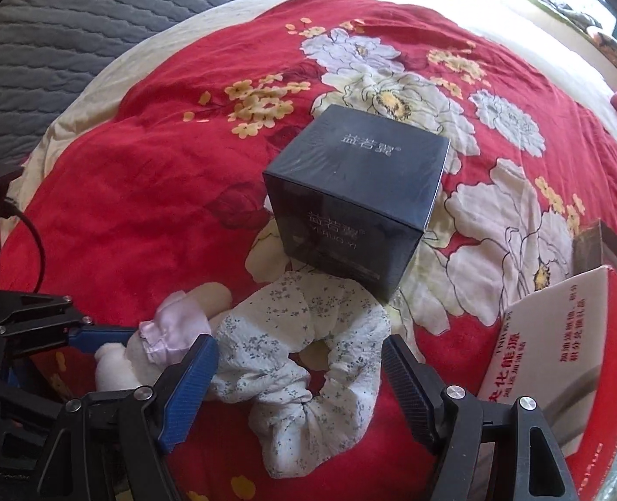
Q1. Depth of the spot at pixel <315, 62> from the viewer, in millimeters? Leave out the unit.
A1. 259

Q2. Which lies at a shorter distance from the camera: the spot at pixel <276, 237> or the cube-shaped carton at <353, 204>?
A2. cube-shaped carton at <353, 204>

Q3. From the viewpoint of this shot, is the spot at pixel <337, 197> under 50 millimeters away? Return a boolean.
A3. False

Q4. Give an estimate of the distance between the cube-shaped carton at <353, 204> and the spot at pixel <337, 197>. (in millimeters) Leave out the unit.
A4. 7

Q5. Along the viewing direction, how far away is the spot at pixel <375, 283>, in millimeters? Leave out the unit.
A5. 140

Q6. Quick check: how far is the spot at pixel <276, 237> from the spot at pixel <124, 131>, in millimeters? Leave out the unit.
A6. 231

Q7. From the camera's point of view, is the spot at pixel <96, 305> or the spot at pixel <151, 135> farther away?
A7. spot at pixel <151, 135>

Q8. Using depth, how far is the spot at pixel <151, 135> from the spot at pixel <315, 62>, in millimeters? Leave out the unit.
A8. 198

